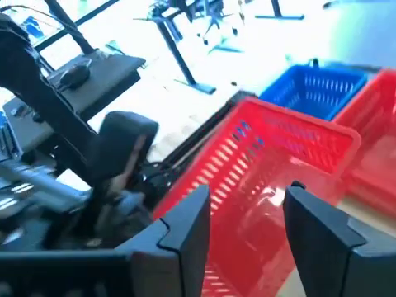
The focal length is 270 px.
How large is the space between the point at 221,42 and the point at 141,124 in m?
3.52

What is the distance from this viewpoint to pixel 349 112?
28.8cm

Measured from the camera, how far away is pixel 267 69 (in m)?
2.50

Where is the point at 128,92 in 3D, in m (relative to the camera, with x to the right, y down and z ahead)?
(-0.225, -0.187, 0.913)

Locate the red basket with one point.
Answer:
(276, 161)

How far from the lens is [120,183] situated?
0.20m

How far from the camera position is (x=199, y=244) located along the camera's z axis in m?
0.08

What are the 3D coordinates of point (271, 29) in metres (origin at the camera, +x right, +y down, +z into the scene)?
(0.858, -1.383, 3.037)

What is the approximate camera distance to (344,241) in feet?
0.20

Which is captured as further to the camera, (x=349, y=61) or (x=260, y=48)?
(x=260, y=48)

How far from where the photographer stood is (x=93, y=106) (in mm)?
840

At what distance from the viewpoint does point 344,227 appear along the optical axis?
0.219 feet

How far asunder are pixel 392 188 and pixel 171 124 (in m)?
0.64

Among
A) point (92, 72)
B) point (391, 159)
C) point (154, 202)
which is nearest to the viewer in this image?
point (391, 159)

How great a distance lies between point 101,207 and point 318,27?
298.4 cm

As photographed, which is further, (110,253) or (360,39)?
(360,39)

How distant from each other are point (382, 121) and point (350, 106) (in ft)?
0.22

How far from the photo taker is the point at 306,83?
16.61 inches
